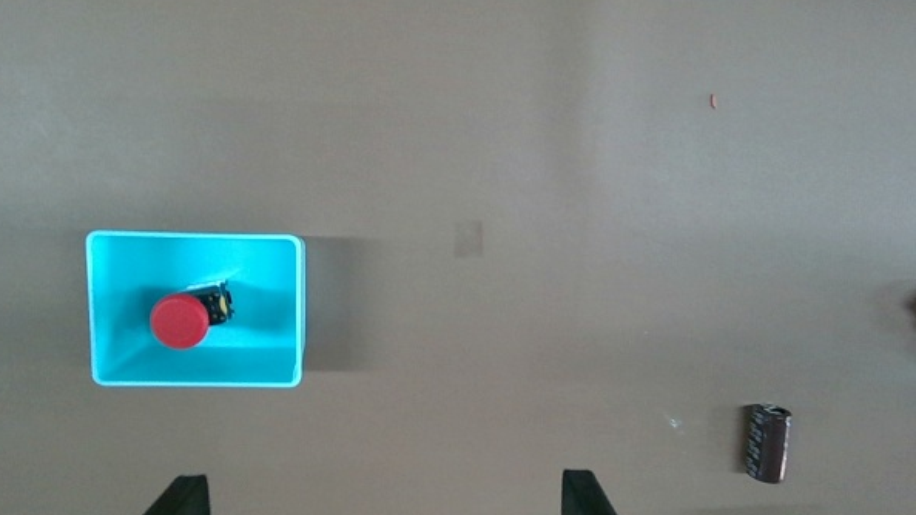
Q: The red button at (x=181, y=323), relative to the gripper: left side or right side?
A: left
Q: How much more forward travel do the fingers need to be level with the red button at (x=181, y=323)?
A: around 24.6 cm
